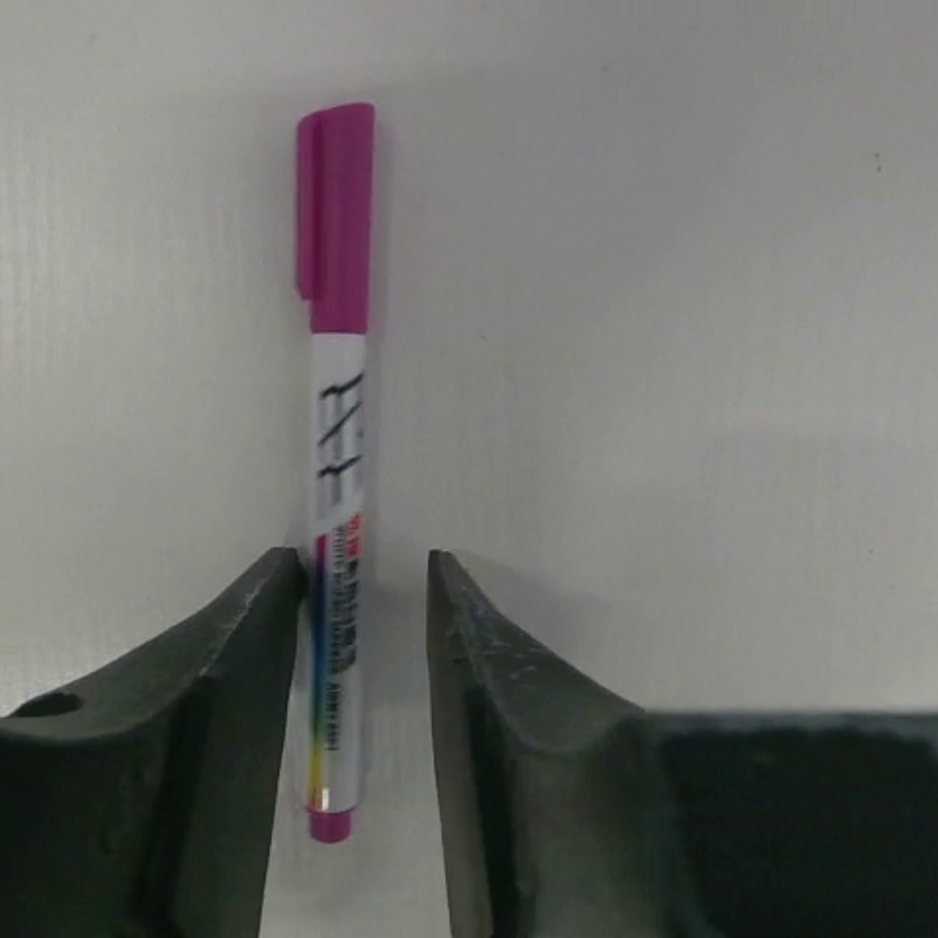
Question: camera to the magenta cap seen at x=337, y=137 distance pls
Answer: 5 in

